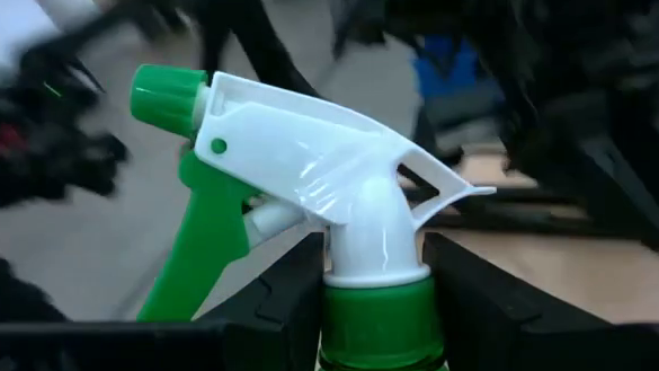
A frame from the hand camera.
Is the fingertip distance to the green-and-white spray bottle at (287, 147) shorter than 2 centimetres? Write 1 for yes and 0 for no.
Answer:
0
